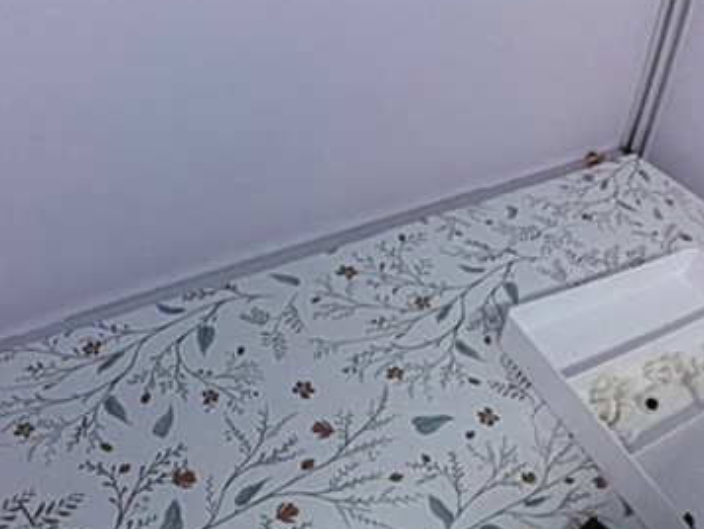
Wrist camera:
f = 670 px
what depth is the surface at (133, 281) at
Give it in inches. Return JSON.
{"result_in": 22.6}
Say the depth of the surface at (594, 374). Give it in inches. Return JSON.
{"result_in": 20.3}
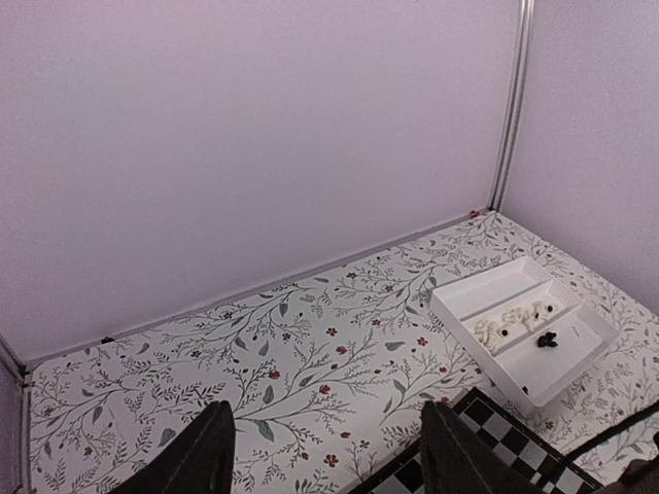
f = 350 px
what depth is the surface at (155, 354) at
Give it in inches. Return JSON.
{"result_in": 19.0}
Say the depth of the surface at (162, 397). Give it in inches. Return JSON.
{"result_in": 16.5}
